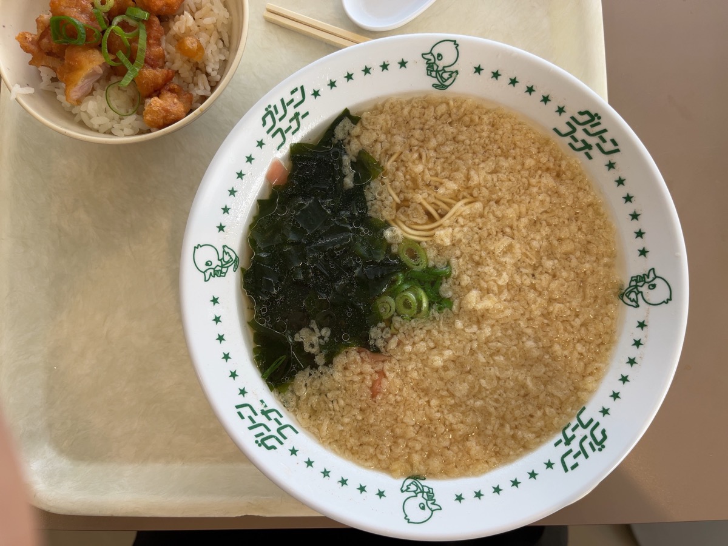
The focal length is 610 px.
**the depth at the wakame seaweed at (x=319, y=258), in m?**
0.255m.

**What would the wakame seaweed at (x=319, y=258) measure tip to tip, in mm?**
118mm.

